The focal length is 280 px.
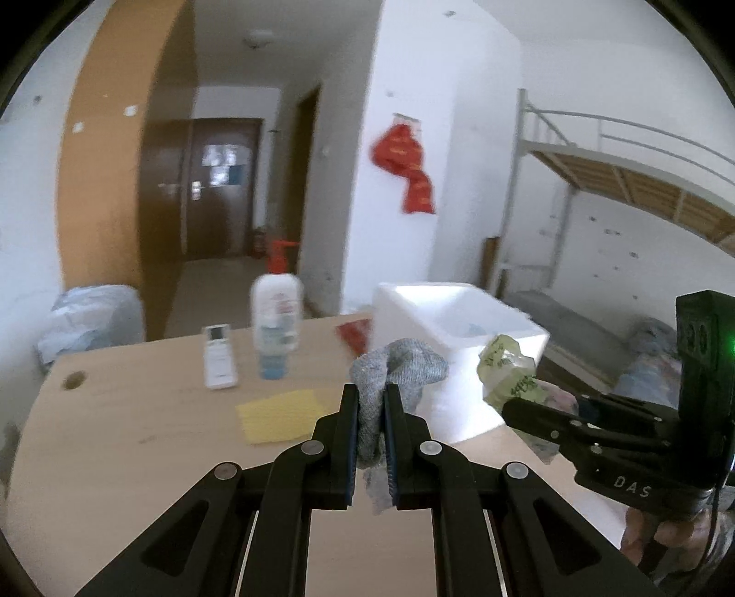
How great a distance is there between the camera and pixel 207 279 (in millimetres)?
2742

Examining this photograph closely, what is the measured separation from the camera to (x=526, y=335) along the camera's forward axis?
296 mm

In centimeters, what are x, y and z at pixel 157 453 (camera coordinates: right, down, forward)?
(-25.7, 16.4, 24.3)

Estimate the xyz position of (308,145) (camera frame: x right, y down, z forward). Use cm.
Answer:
(-54.1, -153.8, 212.5)

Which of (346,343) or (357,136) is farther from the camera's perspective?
(357,136)

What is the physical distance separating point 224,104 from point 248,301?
9.221ft

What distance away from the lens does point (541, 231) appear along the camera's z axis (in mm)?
2014

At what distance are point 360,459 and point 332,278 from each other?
1.856m

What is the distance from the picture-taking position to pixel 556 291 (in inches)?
78.31

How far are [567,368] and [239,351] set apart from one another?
4.805 ft

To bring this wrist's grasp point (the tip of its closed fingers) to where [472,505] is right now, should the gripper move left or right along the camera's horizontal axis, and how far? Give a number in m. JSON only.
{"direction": "right", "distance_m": 0.023}

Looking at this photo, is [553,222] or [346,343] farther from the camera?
[553,222]

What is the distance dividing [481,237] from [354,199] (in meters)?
1.264

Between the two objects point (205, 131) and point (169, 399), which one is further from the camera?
point (205, 131)

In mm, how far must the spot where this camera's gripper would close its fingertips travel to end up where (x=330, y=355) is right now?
379

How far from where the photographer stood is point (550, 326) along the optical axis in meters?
1.453

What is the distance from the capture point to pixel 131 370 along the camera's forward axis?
355 millimetres

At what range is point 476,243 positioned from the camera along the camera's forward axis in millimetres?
2245

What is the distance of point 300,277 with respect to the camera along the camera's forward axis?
8.129 feet

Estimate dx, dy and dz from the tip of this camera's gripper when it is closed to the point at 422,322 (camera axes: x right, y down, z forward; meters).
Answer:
(0.056, -0.031, 0.160)

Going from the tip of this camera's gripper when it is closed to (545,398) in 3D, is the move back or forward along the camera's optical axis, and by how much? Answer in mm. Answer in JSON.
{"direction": "forward", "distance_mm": 28}

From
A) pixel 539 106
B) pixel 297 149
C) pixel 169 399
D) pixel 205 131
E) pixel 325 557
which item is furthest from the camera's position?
pixel 205 131

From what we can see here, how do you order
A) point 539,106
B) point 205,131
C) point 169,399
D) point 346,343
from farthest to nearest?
point 205,131 → point 539,106 → point 346,343 → point 169,399

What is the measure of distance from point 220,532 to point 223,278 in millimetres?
3239

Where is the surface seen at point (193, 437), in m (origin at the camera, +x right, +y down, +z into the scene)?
(-0.222, 0.149, 0.284)

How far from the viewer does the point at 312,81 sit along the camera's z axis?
1915mm

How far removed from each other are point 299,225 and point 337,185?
85.6 centimetres
